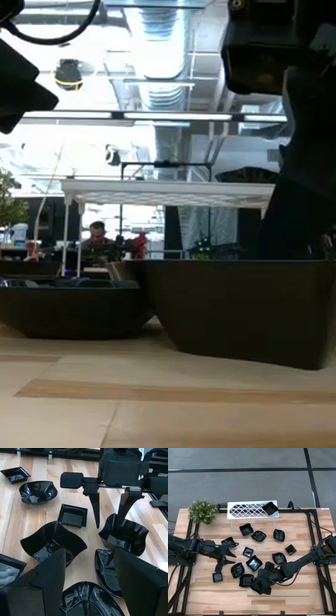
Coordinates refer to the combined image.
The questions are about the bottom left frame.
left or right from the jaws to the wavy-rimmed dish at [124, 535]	right
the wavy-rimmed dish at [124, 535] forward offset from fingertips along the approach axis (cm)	21
